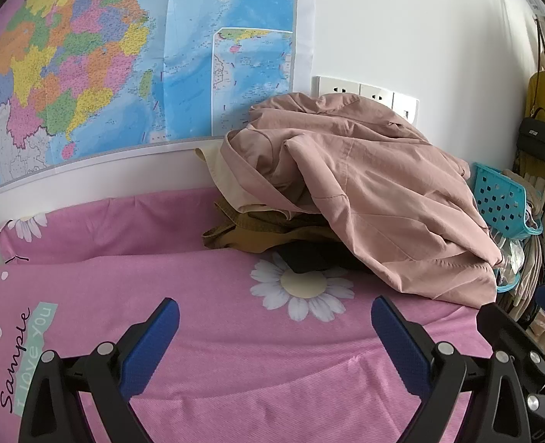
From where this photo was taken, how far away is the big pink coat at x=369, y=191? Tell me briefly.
The camera is separated from the big pink coat at x=369, y=191 by 26.5 cm.
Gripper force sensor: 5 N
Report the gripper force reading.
5 N
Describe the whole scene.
A pink sheet with a daisy print covers a surface beside a white wall, and a pile of pinkish-beige fabric lies towards the back. A colourful map and white power sockets are on the wall, and a teal basket is on the right. Black gripper fingers with blue pads show at the lower edge.
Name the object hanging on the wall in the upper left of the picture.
It is a colourful map.
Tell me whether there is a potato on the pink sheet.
No, there is no potato on the pink sheet.
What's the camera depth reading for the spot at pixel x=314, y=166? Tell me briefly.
The z-distance from the camera to the spot at pixel x=314, y=166 is 23.2 cm.
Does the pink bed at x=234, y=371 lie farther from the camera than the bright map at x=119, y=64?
No.
